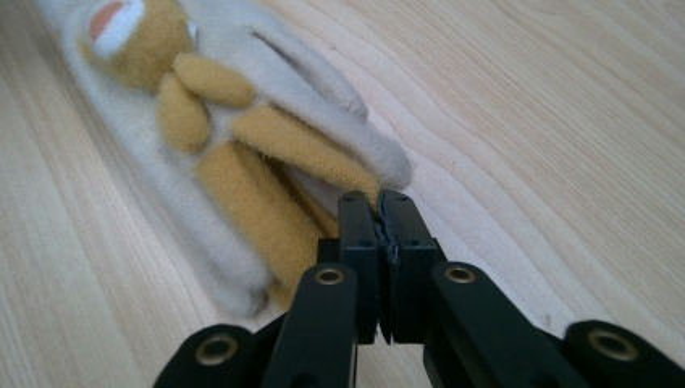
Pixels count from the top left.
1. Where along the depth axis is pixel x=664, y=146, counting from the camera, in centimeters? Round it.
17 centimeters.
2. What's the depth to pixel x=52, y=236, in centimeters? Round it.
15 centimeters.
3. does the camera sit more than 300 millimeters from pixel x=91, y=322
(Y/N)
N.
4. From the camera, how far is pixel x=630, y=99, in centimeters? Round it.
18 centimeters.
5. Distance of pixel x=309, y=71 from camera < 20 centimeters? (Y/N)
Y.
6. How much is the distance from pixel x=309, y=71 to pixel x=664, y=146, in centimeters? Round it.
18 centimeters.
